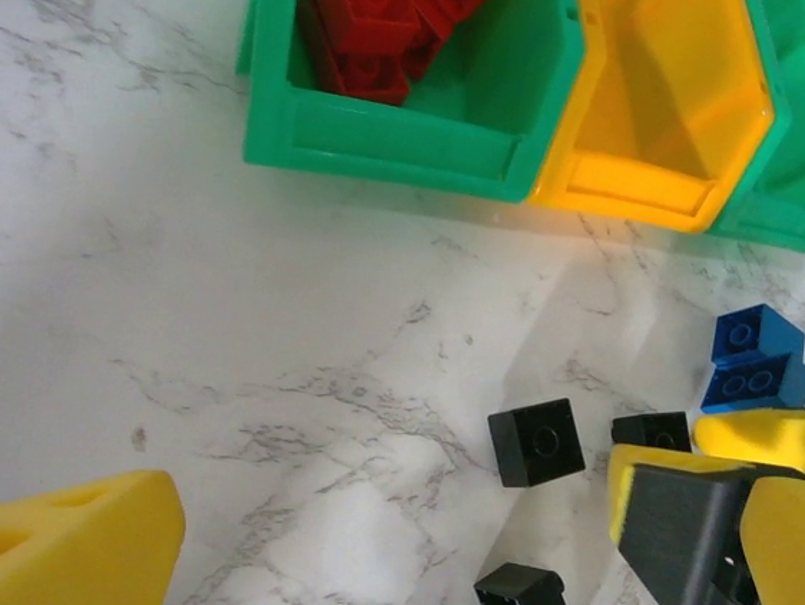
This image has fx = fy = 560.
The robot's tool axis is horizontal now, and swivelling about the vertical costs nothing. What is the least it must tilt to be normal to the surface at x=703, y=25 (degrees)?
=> Around 0°
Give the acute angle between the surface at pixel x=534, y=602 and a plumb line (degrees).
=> Around 85°
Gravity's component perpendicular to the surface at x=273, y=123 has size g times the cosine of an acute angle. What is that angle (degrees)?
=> Around 51°
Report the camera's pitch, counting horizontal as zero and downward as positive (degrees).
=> Around 62°
